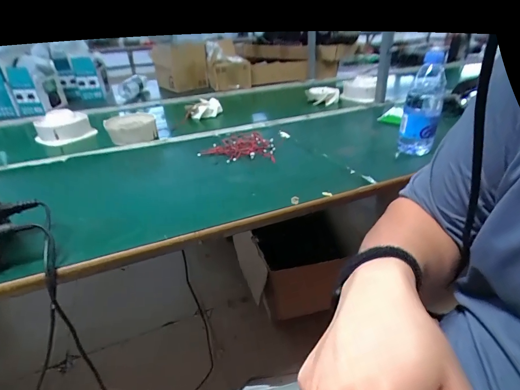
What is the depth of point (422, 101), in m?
0.610
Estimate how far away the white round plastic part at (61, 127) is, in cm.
82.6
